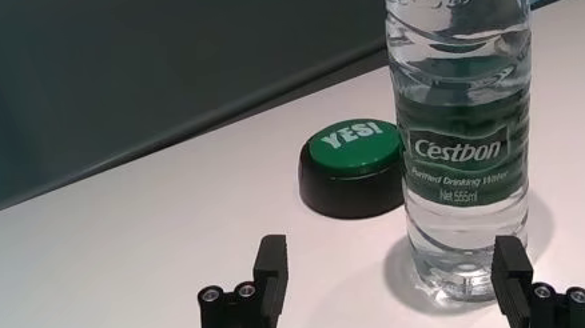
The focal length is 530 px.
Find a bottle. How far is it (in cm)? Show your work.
Pixel: (461, 96)
Edge pixels: (389, 61), (530, 52)
Apparent span = √((530 - 389)² + (61 - 52)²) = 141 px
Physical span ≈ 5.9 cm
Depth = focal length × physical span / apparent span = 530 × 5.9 / 141 = 22.2 cm
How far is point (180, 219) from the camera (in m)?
0.369
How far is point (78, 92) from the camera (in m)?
0.827
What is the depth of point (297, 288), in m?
0.296
